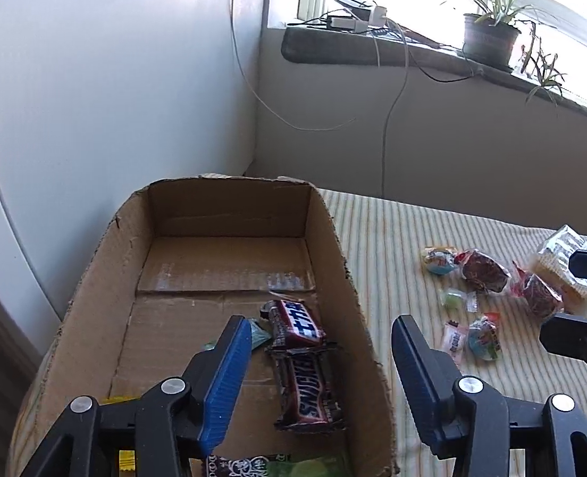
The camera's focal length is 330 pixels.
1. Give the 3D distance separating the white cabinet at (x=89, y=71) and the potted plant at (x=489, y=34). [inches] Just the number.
28.8
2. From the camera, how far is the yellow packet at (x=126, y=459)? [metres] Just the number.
0.137
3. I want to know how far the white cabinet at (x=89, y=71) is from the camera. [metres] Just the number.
0.202
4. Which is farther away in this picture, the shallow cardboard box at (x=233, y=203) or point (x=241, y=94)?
point (x=241, y=94)
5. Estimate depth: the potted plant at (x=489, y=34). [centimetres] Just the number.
51.2
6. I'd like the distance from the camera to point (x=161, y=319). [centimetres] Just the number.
23.2
